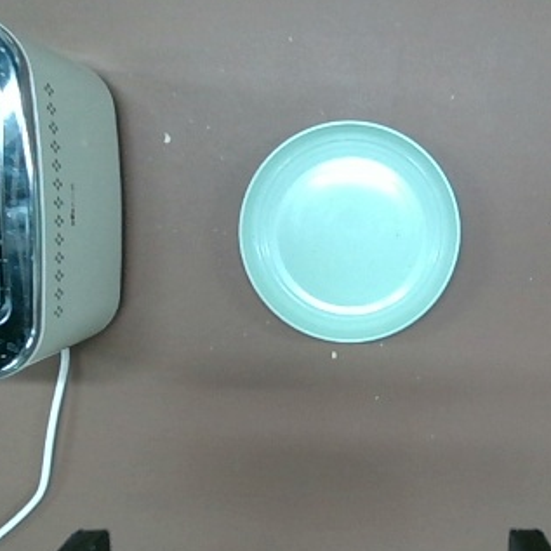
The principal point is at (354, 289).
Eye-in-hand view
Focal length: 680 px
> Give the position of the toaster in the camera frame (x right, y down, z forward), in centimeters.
[-23.3, -0.5, 45.4]
